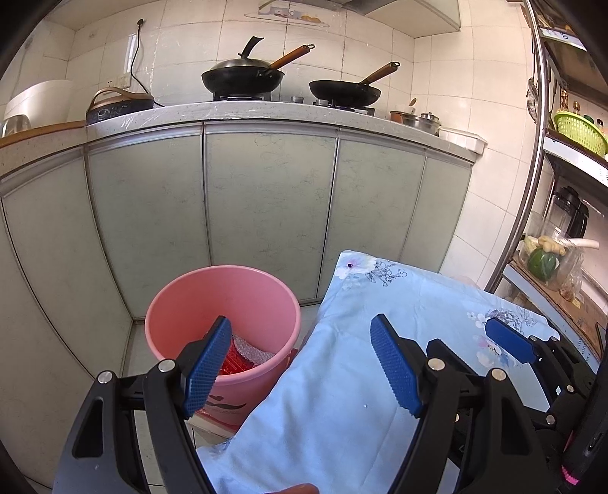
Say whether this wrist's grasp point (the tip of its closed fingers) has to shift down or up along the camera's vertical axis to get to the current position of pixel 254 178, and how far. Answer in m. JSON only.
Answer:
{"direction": "up", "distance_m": 0.265}

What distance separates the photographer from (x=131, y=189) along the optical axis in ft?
1.70

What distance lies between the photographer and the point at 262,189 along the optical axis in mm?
662

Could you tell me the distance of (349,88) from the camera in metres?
0.71

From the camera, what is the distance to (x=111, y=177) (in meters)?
0.47

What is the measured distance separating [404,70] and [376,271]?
144.0 centimetres

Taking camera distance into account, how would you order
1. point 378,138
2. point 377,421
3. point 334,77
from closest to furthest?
point 377,421 < point 378,138 < point 334,77

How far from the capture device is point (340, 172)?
70.8cm

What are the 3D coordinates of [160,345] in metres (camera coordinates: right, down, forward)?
(-0.193, 0.119, 0.261)

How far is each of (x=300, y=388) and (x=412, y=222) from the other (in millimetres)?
892

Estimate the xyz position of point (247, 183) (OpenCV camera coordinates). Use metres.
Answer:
(-0.159, -0.215, 0.637)

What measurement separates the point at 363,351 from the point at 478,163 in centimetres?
111.4

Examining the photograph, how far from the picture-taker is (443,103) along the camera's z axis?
0.92 m

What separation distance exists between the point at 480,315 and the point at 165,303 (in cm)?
55.1

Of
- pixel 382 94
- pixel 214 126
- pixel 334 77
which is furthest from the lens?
pixel 382 94

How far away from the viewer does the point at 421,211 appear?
2.978ft

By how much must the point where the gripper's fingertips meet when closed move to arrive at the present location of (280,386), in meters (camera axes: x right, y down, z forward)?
(-0.024, 0.103, 0.094)

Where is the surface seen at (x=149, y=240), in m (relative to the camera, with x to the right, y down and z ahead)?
(-0.474, -0.056, 0.617)

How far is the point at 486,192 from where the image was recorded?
2.711 ft

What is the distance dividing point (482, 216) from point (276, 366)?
114.3 centimetres

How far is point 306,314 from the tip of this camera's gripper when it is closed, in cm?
86.3

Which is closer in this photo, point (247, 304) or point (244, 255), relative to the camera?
point (247, 304)

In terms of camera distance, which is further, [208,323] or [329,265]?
[329,265]

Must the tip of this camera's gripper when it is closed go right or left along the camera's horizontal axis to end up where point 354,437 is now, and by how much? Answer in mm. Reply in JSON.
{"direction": "right", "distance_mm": 52}

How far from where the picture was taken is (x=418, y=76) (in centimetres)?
100.3

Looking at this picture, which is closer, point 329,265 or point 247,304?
point 247,304

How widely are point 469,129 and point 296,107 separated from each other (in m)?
0.93
